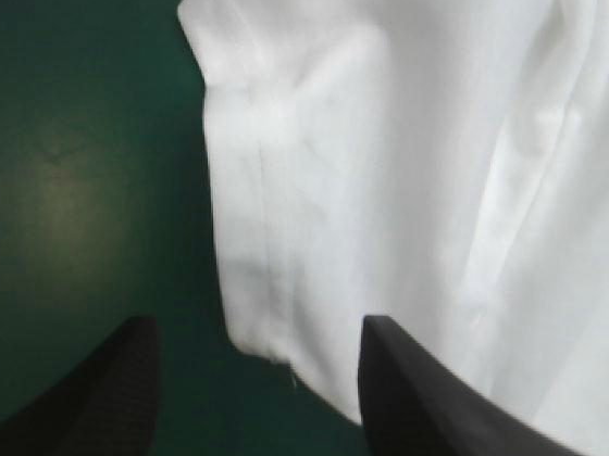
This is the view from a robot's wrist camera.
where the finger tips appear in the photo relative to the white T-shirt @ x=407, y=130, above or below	below
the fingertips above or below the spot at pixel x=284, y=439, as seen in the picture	above
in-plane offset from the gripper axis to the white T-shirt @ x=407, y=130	48 mm right and 35 mm up
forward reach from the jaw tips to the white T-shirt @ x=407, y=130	72 mm
